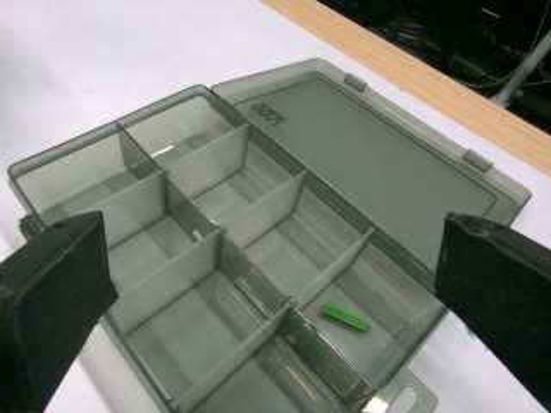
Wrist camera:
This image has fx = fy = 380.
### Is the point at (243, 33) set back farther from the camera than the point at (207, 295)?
yep

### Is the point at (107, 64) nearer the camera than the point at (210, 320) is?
nope

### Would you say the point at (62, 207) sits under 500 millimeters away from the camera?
yep

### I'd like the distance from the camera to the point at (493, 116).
It's 390 millimeters away.

